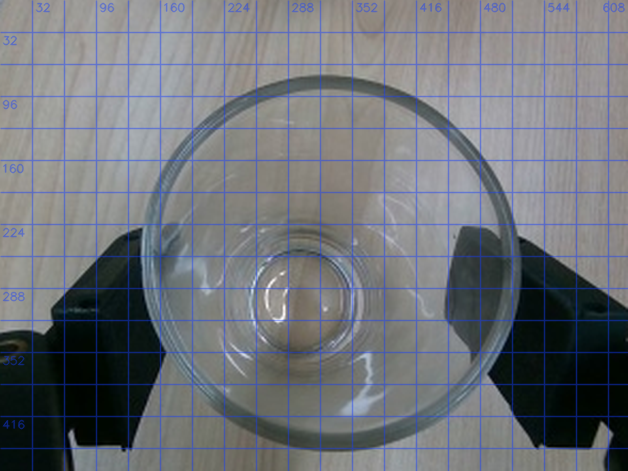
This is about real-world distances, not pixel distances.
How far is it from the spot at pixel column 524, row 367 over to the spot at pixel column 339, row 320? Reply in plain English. The distance from the spot at pixel column 524, row 367 to the spot at pixel column 339, row 320 is 0.096 m.
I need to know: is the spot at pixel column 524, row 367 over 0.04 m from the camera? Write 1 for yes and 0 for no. 1
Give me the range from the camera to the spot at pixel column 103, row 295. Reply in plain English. In camera coordinates, the spot at pixel column 103, row 295 has a depth of 0.072 m.
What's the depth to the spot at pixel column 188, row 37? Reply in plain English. The distance between the lens and the spot at pixel column 188, row 37 is 0.211 m.
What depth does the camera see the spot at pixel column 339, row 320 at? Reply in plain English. The photo places the spot at pixel column 339, row 320 at a depth of 0.176 m.
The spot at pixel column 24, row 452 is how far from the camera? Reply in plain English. Relative to the camera, the spot at pixel column 24, row 452 sits at a depth of 0.049 m.
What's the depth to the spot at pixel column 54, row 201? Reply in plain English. The distance from the camera to the spot at pixel column 54, row 201 is 0.191 m.
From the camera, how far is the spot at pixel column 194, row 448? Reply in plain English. Judging by eye, the spot at pixel column 194, row 448 is 0.176 m from the camera.
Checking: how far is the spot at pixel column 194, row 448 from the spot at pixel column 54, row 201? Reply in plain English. Going straight from the spot at pixel column 194, row 448 to the spot at pixel column 54, row 201 covers 0.119 m.
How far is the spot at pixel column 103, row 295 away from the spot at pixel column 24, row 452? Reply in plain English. As the crow flies, the spot at pixel column 103, row 295 to the spot at pixel column 24, row 452 is 0.027 m.
